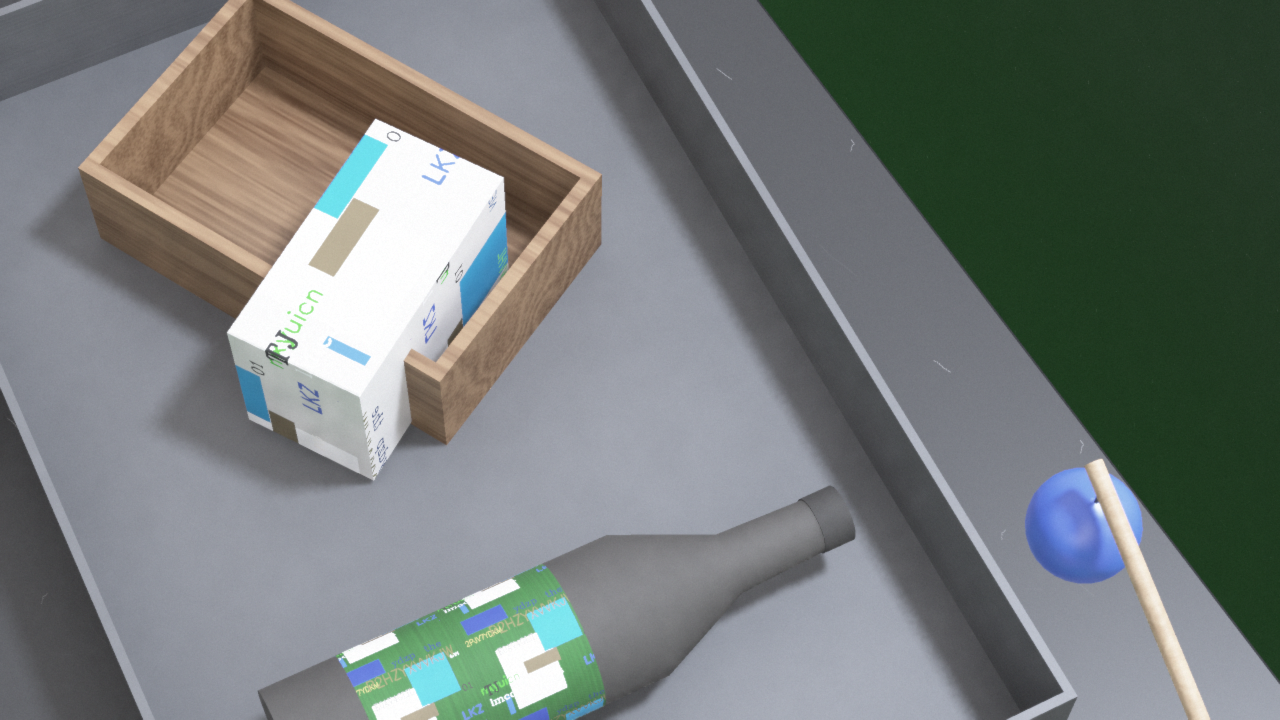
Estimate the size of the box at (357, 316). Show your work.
True size ≈ 17.2 cm
Edge pixels: (282, 435), (458, 158)
Apparent size = √((458 − 282)² + (435 − 158)²) = 328 px
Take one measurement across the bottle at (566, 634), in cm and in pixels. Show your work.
True size ≈ 7.5 cm
Edge pixels: (536, 566), (599, 707)
Apparent size = √((599 − 536)² + (707 − 566)²) = 154 px
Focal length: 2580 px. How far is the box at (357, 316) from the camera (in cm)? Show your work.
Distance from the camera = focal length × true size ÷ apparent size = 2580 × 17.2 ÷ 328 = 135.3 cm
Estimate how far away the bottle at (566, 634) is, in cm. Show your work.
Distance from the camera = focal length × true size ÷ apparent size = 2580 × 7.5 ÷ 154 = 125.6 cm
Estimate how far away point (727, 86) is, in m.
1.477
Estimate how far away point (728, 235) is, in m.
1.426
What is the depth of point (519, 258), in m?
1.334
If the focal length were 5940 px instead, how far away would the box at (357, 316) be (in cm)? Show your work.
Distance from the camera = focal length × true size ÷ apparent size = 5940 × 17.2 ÷ 328 = 311.5 cm
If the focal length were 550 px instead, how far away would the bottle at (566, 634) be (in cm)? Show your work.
Distance from the camera = focal length × true size ÷ apparent size = 550 × 7.5 ÷ 154 = 26.8 cm
